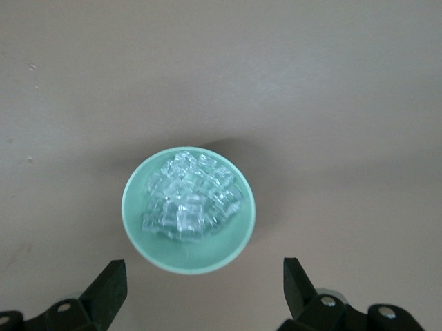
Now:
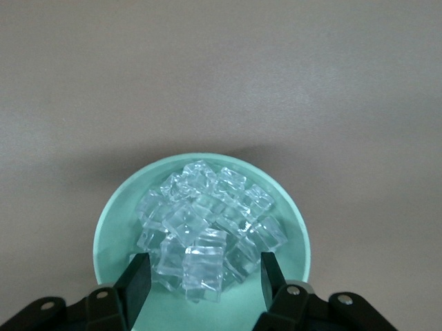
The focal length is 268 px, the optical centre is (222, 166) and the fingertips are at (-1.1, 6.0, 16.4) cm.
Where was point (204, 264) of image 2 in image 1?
[189, 214]
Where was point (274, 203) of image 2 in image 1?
[235, 177]
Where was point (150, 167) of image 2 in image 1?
[153, 157]
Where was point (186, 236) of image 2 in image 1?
[179, 200]
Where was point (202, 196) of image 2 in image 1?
[188, 174]
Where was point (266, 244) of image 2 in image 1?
[231, 204]
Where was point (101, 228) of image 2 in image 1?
[125, 197]
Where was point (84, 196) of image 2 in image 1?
[110, 179]
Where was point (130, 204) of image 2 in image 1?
[142, 181]
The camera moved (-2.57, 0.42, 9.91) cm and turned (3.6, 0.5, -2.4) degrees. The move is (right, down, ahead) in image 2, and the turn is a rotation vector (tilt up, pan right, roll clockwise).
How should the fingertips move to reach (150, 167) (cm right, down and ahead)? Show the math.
Match in image 1: (153, 157)
Lens distortion: small
With the camera's turn undone = (153, 157) rotated by (-3.6, -0.5, 2.4) degrees = (151, 171)
Parallax in y = 171 - 167 = 4 px, too small to triangulate
Depth by eye: about 15.7 cm
Right of the camera = (x - centre x) * depth / focal length = (150 - 222) * 15.7 / 268 = -4.2 cm
Down from the camera = (y - centre y) * depth / focal length = (167 - 166) * 15.7 / 268 = 0.1 cm
From the fingertips = (right, down, depth) - fingertips = (-4.2, 0.1, 15.7) - (-1.1, 6.0, 16.4) = (-3.1, -5.9, -0.7) cm
Between the fingers? no
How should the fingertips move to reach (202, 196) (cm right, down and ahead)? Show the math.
Match in image 1: (188, 174)
Lens distortion: small
With the camera's turn undone = (188, 174) rotated by (-3.6, -0.5, 2.4) degrees = (185, 189)
Parallax in x = 185 - 202 = -17 px
Pixels from centre = 185 - 222 = -37 px
Depth = (focal length * move right - pixels from centre * move ahead) / parallax = (268 * (-2.57) - (-37) * 9.91) / (-17) = (-688.76 - (-366.67)) / (-17) = -322.09 / (-17) = 18.9 cm
Right of the camera = (x - centre x) * depth / focal length = (202 - 222) * 18.9 / 268 = -1.4 cm
Down from the camera = (y - centre y) * depth / focal length = (196 - 166) * 18.9 / 268 = 2.1 cm
From the fingertips = (right, down, depth) - fingertips = (-1.4, 2.1, 18.9) - (-1.1, 6.0, 16.4) = (-0.3, -3.9, 2.5) cm
Between the fingers? no
